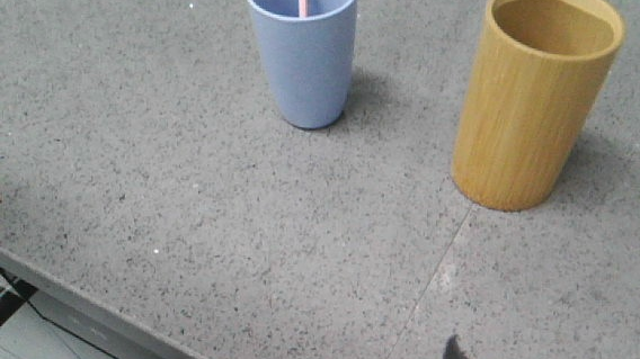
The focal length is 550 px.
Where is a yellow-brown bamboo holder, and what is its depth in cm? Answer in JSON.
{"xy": [549, 91], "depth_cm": 32.2}
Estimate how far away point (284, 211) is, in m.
0.409
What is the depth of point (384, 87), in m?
0.495
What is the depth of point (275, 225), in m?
0.402
